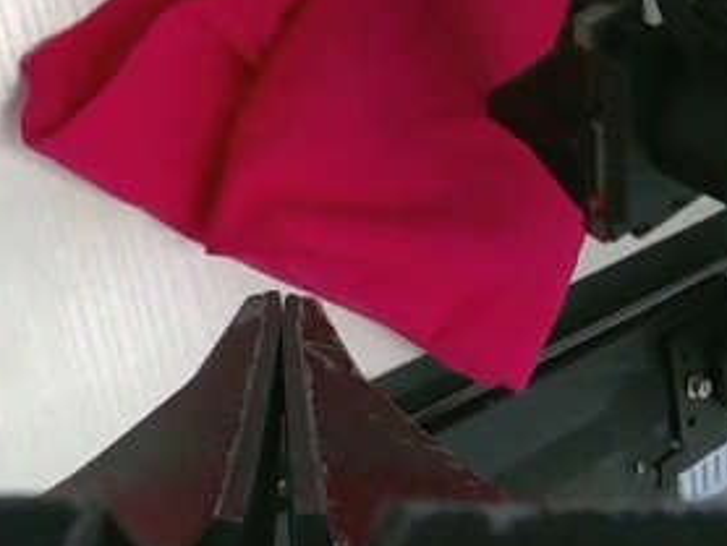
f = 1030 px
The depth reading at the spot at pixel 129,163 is 36.1 cm.
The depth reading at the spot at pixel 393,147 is 42.8 cm.
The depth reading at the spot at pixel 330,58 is 39.2 cm.
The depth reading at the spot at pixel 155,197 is 37.2 cm.
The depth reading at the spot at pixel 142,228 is 38.5 cm.
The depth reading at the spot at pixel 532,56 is 44.5 cm.
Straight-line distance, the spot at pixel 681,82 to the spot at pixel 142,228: 19.8 cm.
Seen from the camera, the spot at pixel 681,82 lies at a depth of 31.2 cm.
